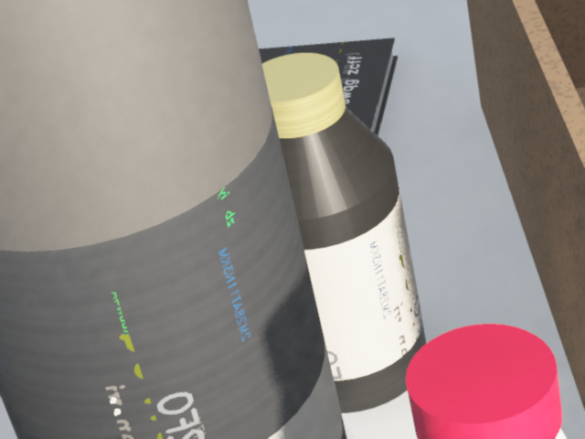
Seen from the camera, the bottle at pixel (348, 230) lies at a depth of 454 mm.
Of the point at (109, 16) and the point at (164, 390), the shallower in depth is the point at (109, 16).
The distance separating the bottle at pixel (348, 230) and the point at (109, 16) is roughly 172 mm.
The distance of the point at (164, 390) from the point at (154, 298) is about 27 mm.
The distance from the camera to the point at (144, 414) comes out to 351 mm.
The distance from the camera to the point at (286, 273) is 361 mm.
